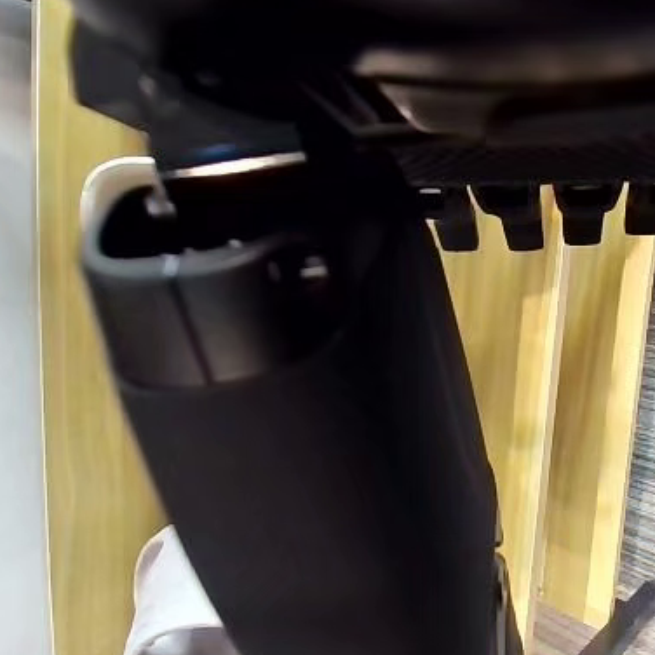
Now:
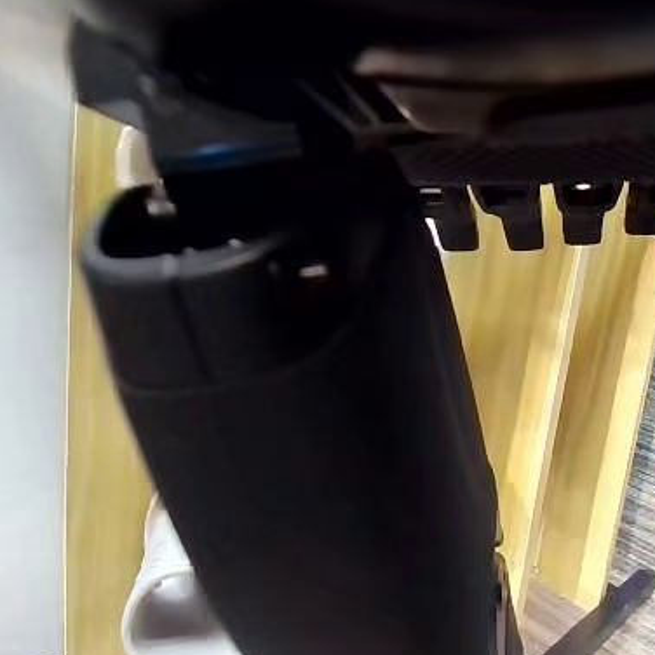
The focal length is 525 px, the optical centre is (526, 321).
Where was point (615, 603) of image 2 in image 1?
[625, 618]
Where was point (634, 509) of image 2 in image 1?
[636, 520]
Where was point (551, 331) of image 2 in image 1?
[539, 347]
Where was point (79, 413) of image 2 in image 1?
[58, 469]
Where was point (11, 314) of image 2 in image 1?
out of view
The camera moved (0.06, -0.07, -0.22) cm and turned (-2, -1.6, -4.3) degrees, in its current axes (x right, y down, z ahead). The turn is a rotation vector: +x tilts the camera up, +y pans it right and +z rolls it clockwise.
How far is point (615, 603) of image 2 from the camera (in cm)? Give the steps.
Match in image 1: (625, 618)
Lens distortion: small
Without the rotation = (625, 618) rotated by (2, 1.6, 4.3) degrees = (617, 603)
Shift in x = 617 - 615 = 2 px, too small to triangulate
Depth by eye ≈ 62.1 cm
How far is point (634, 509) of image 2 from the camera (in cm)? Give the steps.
Match in image 1: (636, 520)
Lens distortion: small
Without the rotation = (636, 520) rotated by (2, 1.6, 4.3) degrees = (635, 509)
Shift in x = 635 - 634 = 1 px, too small to triangulate
Depth by eye ≈ 66.2 cm
